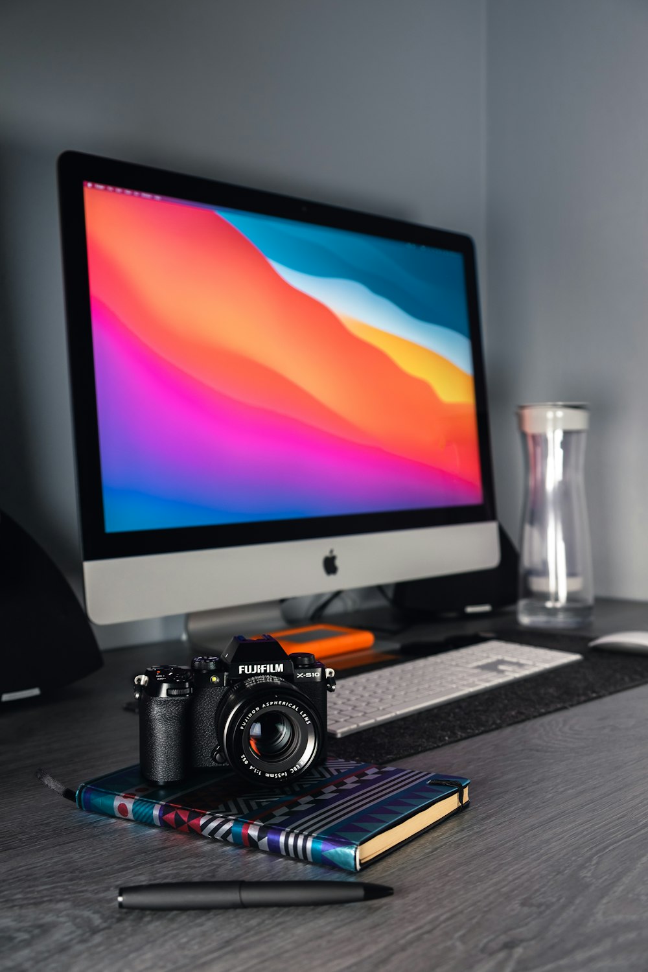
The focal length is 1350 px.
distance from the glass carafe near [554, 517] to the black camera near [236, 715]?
73.6 cm
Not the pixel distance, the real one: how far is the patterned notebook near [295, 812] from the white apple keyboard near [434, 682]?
33.2 cm
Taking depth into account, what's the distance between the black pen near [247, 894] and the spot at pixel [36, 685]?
42.7 cm
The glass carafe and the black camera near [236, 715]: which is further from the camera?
the glass carafe
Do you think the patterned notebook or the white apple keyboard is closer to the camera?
the patterned notebook
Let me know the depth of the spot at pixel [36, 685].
112.6 cm
